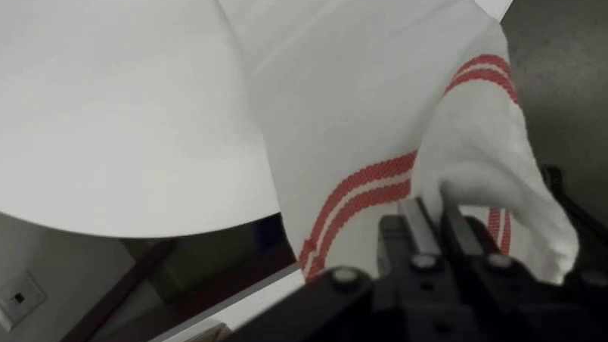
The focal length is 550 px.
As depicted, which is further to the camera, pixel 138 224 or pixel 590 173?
pixel 590 173

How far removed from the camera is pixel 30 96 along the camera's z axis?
2.096 ft

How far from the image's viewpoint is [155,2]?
1.911 feet

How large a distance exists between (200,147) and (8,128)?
231 mm

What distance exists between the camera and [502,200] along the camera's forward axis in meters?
0.169

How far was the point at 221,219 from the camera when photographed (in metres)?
0.637

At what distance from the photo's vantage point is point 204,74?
593 mm

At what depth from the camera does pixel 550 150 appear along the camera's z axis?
4.314ft

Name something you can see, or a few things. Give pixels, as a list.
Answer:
- towel (331, 40)

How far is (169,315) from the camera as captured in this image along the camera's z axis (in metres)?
0.763

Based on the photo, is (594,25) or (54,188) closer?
(54,188)

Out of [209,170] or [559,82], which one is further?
[559,82]

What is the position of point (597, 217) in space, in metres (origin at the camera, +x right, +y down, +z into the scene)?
(0.723, 0.115, 1.339)

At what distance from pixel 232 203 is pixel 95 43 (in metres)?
0.225

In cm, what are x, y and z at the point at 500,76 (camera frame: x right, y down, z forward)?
(6.4, -3.1, 18.0)

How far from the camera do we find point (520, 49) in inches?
49.89

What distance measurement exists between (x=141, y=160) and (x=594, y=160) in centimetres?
110.7

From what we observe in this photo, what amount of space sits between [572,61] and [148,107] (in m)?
1.032
